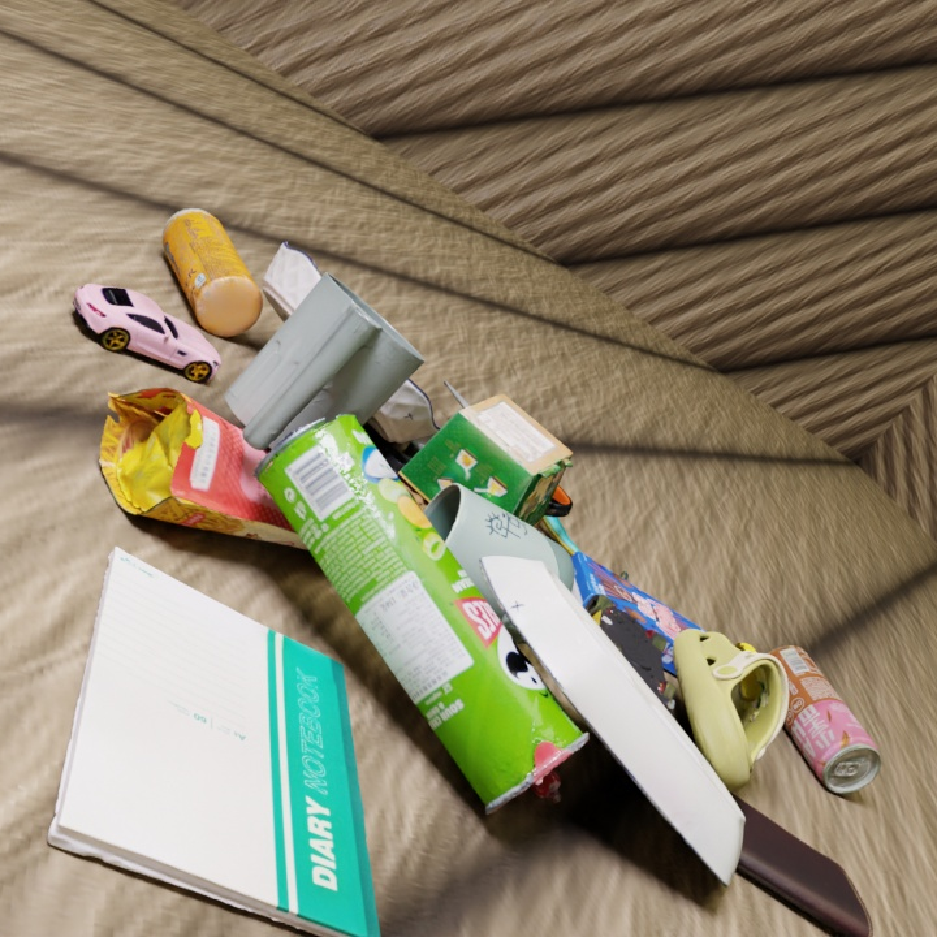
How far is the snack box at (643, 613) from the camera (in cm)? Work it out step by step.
Opposite edges: (577, 551), (697, 628)
Physical size across the line of sight ≈ 12.7 cm
Apparent size = √((697 - 577)² + (628 - 551)²) = 143 px
Focal length ≈ 1190 px
Distance = focal length · physical size / apparent size = 1190 · 12.7 / 143 = 105.7 cm
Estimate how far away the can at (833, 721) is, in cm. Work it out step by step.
Opposite edges: (772, 652), (869, 783)
Physical size across the line of sight ≈ 15.0 cm
Apparent size = √((869 - 772)² + (783 - 652)²) = 163 px
Distance = focal length · physical size / apparent size = 1190 · 15.0 / 163 = 109.5 cm
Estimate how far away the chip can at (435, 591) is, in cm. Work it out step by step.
Opposite edges: (294, 433), (553, 795)
Physical size across the line of sight ≈ 25.4 cm
Apparent size = √((553 - 294)² + (795 - 433)²) = 445 px
Distance = focal length · physical size / apparent size = 1190 · 25.4 / 445 = 67.9 cm
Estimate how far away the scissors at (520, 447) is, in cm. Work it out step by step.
Opposite edges: (445, 380), (561, 516)
Physical size across the line of sight ≈ 17.2 cm
Apparent size = √((561 - 445)² + (516 - 380)²) = 179 px
Distance = focal length · physical size / apparent size = 1190 · 17.2 / 179 = 114.3 cm
